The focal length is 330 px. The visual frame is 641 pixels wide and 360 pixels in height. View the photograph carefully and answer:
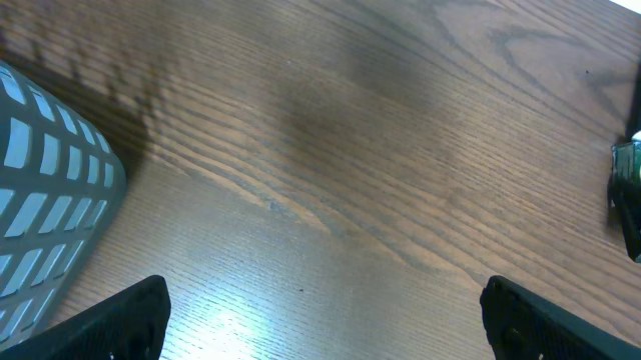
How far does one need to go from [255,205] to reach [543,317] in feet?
0.81

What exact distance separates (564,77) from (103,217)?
458mm

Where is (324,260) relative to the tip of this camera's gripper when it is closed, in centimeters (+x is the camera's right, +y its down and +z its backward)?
(0.2, 3.7, -19.4)

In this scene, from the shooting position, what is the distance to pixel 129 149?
11.20 inches

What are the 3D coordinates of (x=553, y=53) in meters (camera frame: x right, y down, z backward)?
(0.245, -0.135, -0.341)

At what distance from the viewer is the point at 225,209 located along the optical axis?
11.28 inches

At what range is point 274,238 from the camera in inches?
11.32

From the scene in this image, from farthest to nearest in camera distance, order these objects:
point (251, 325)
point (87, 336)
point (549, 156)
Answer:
point (549, 156) → point (251, 325) → point (87, 336)

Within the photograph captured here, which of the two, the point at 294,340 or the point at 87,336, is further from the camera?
the point at 294,340

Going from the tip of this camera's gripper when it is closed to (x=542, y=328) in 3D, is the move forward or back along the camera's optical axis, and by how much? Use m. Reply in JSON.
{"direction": "back", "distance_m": 0.026}

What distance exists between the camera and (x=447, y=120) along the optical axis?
31.9cm

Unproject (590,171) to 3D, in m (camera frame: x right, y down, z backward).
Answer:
(0.273, -0.010, -0.328)

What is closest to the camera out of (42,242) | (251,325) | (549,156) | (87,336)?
(87,336)

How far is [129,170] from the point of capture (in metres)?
0.28

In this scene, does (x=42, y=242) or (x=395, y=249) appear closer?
(x=42, y=242)

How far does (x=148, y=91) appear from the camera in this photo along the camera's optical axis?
29.3cm

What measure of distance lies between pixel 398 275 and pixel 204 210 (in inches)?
7.17

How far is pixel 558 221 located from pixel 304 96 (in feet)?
0.91

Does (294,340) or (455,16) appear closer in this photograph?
(294,340)

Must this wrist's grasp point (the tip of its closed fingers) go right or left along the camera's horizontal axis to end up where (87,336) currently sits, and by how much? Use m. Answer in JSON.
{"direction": "left", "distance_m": 0.046}

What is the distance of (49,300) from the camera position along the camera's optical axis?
241 mm

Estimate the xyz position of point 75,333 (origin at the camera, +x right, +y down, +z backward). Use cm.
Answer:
(-4.8, 3.0, -6.2)

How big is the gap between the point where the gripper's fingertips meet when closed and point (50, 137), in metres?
0.17

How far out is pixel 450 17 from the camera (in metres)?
0.33

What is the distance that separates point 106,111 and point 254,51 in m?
0.14

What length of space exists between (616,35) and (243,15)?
39.9 centimetres

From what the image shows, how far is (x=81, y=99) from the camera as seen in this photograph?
0.29 metres
